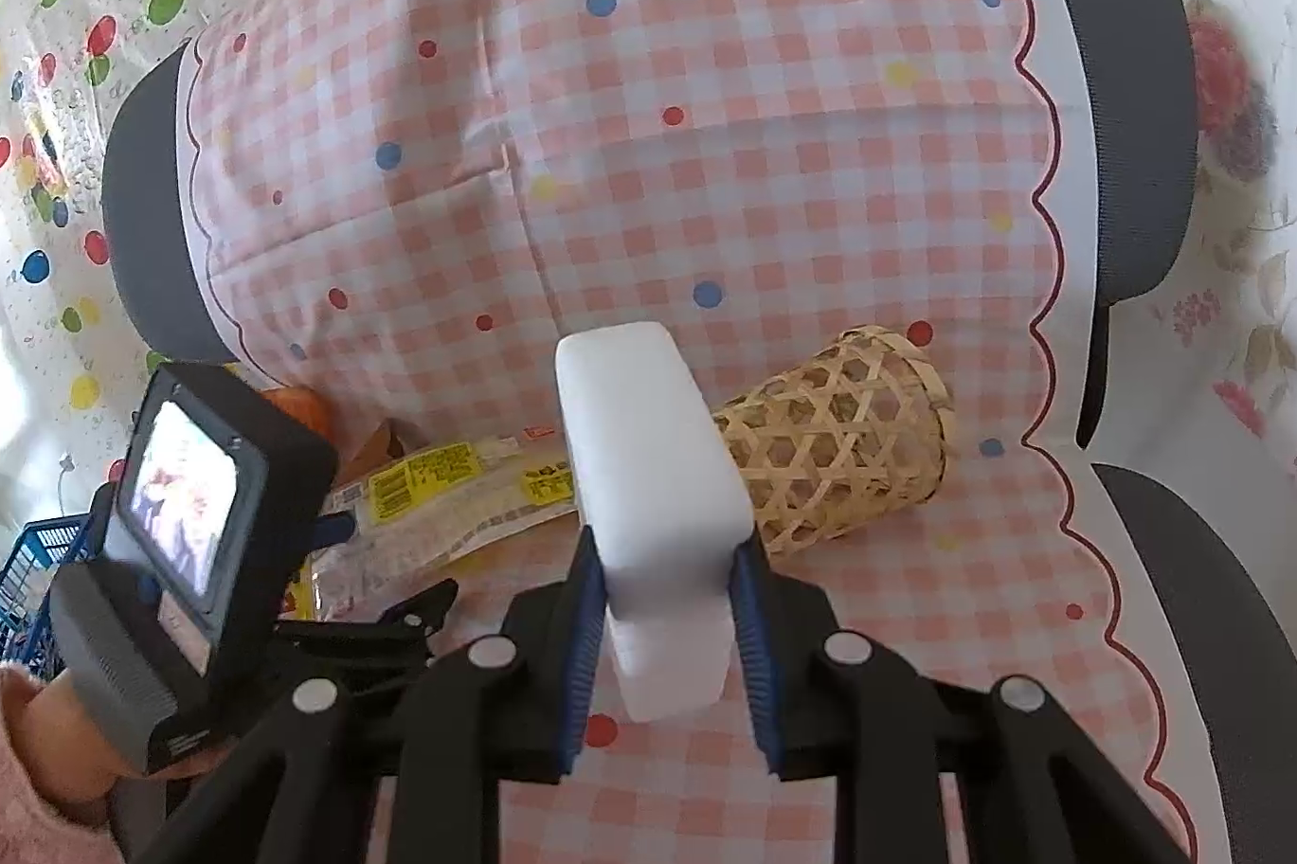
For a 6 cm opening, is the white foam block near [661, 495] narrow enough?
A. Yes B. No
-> A
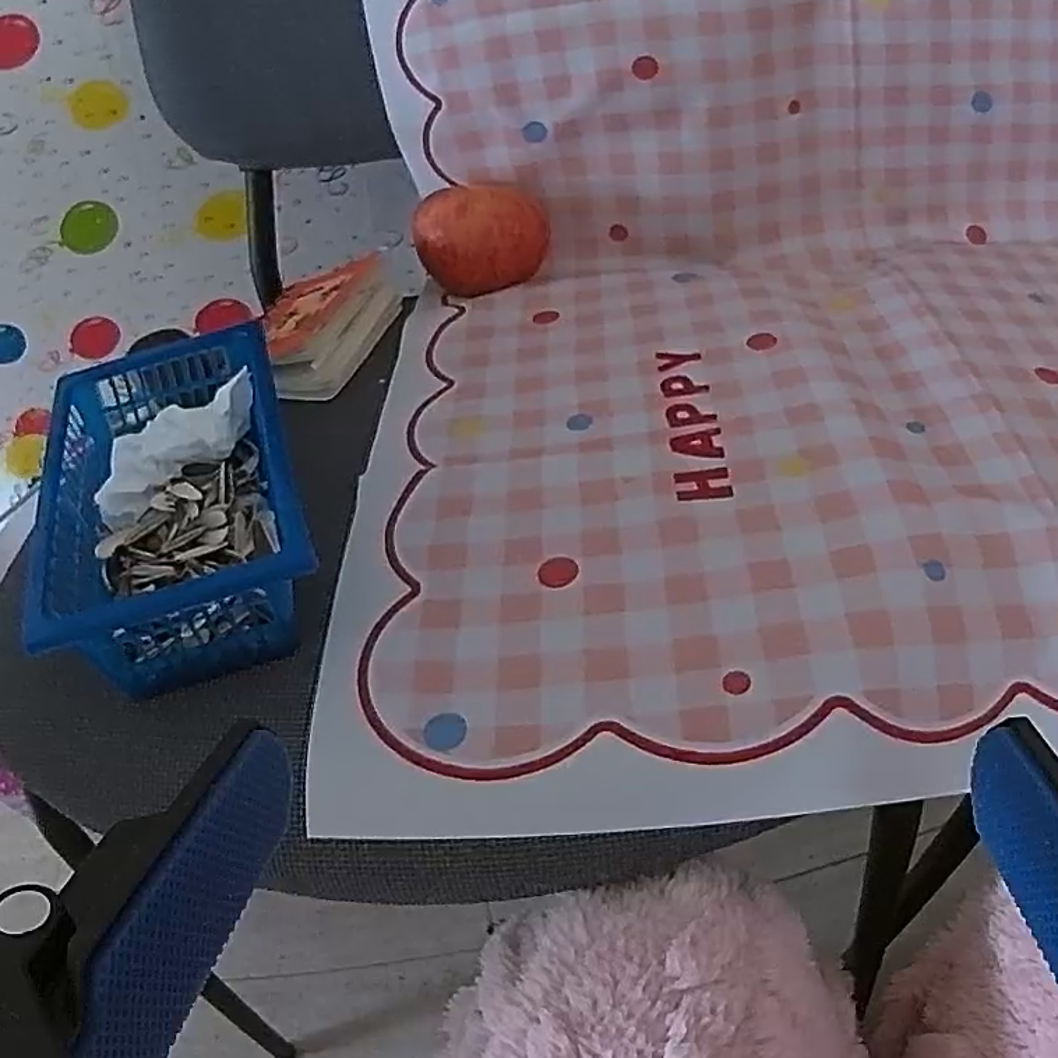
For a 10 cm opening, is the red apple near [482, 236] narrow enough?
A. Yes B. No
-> A
